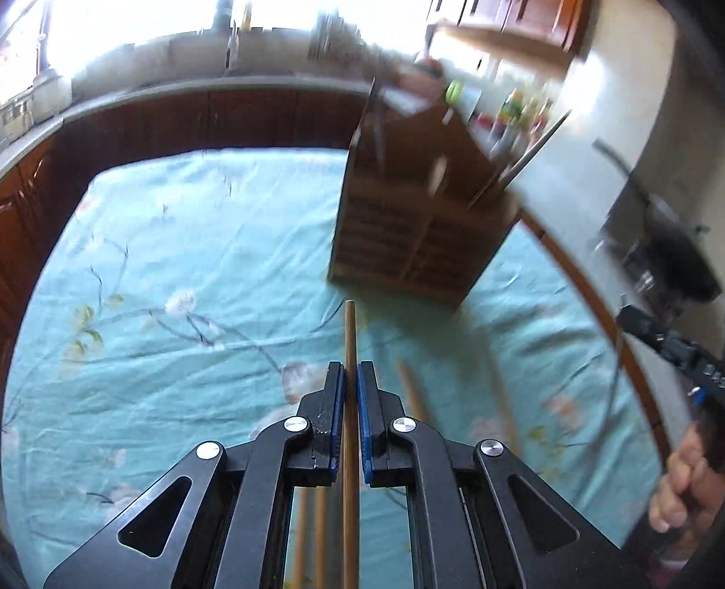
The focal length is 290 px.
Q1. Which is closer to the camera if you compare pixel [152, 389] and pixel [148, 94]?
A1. pixel [152, 389]

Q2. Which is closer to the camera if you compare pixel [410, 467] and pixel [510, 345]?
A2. pixel [410, 467]

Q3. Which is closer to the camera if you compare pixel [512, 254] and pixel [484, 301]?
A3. pixel [484, 301]

